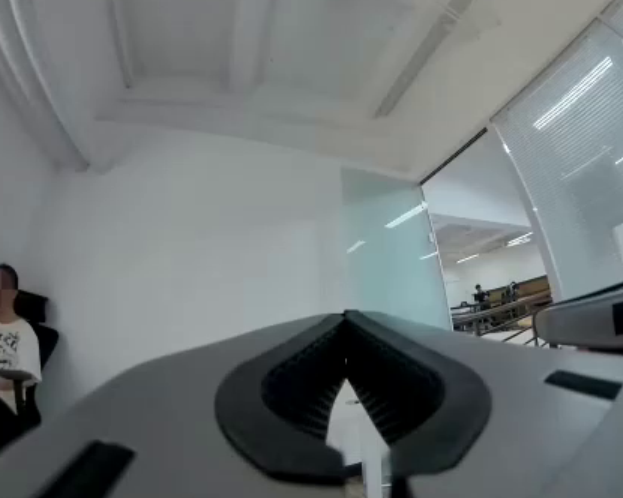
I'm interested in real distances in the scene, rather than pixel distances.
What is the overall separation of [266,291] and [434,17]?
9.202 feet

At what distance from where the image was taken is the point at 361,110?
2.406 m

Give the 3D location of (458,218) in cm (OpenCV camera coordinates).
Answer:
(181.8, -32.8, 244.5)

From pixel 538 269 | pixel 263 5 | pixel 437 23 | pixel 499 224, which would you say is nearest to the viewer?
pixel 263 5

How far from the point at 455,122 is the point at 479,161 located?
153.8 cm

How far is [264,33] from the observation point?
152.3cm

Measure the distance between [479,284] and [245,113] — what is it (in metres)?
7.685

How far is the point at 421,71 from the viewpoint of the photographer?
1.894m

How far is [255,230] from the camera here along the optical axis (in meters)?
1.596

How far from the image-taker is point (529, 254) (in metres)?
5.202

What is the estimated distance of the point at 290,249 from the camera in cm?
162.6

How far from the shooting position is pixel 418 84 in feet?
6.492

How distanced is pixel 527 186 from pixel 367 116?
202.4 centimetres

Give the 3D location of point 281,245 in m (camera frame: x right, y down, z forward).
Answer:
(-0.212, -0.024, 1.617)

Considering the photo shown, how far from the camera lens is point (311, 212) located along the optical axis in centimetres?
174.7

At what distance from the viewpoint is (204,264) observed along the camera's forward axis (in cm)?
144.4

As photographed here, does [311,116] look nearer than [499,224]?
Yes

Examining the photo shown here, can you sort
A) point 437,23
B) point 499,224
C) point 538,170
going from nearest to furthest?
point 538,170, point 437,23, point 499,224

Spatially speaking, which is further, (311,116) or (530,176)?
(311,116)

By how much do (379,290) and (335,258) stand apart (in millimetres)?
405

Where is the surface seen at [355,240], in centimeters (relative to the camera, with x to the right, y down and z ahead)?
(33.0, -5.9, 171.2)

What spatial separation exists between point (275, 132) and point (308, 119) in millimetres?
435

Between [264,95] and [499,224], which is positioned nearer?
[264,95]
